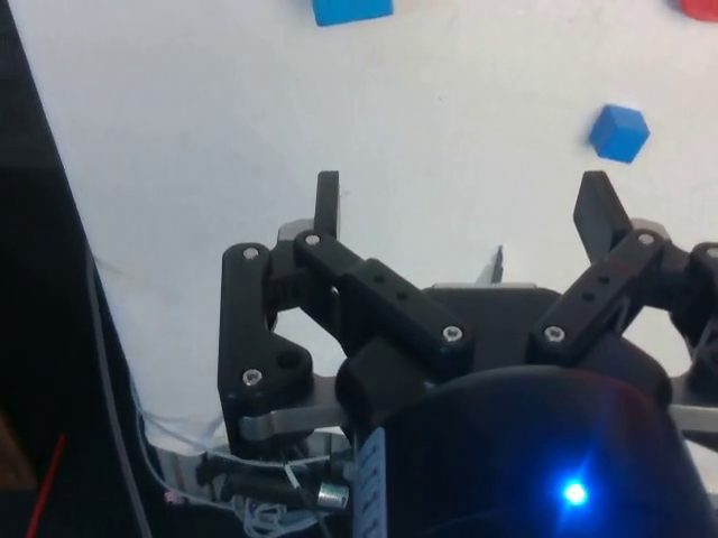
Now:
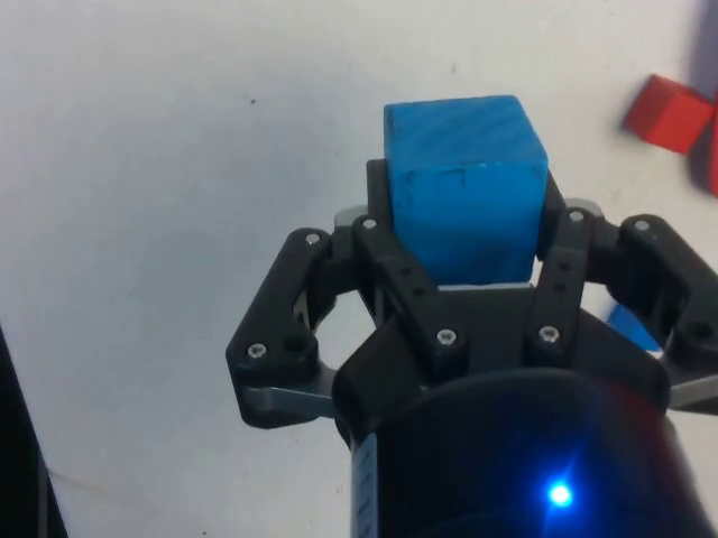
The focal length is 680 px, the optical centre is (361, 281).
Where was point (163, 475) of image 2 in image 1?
[197, 280]
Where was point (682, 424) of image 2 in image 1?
hidden
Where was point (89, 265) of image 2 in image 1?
[126, 80]
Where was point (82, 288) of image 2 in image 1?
[121, 102]
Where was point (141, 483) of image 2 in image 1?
[179, 287]
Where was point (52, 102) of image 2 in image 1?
out of view
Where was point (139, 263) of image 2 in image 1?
[170, 79]
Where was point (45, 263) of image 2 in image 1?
[88, 78]
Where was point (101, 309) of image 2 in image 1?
[138, 123]
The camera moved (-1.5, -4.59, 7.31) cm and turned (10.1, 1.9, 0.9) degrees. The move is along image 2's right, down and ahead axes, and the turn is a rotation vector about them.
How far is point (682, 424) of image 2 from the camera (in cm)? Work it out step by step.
Match in image 1: hidden, so can't triangulate
Depth ≈ 55.4 cm
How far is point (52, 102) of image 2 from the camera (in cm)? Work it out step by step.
Match in image 1: out of view, so can't triangulate
Depth ≈ 40.4 cm
